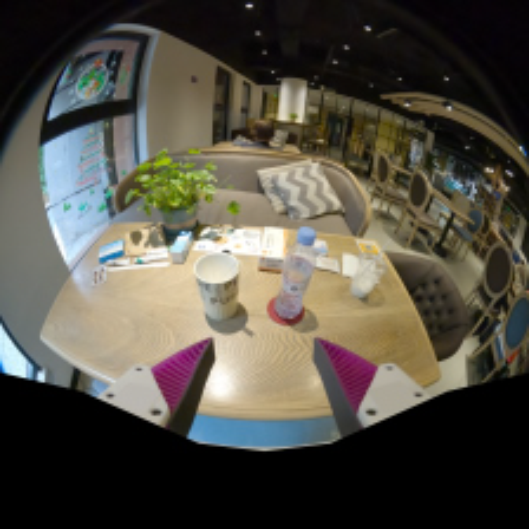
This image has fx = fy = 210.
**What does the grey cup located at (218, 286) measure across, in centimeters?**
7.2

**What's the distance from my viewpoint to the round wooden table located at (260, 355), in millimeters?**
393

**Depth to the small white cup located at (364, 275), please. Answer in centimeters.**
49.4

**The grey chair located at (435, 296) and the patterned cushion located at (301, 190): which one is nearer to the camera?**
grey chair

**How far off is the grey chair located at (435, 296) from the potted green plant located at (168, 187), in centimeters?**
122.0

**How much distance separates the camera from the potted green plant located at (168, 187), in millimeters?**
557

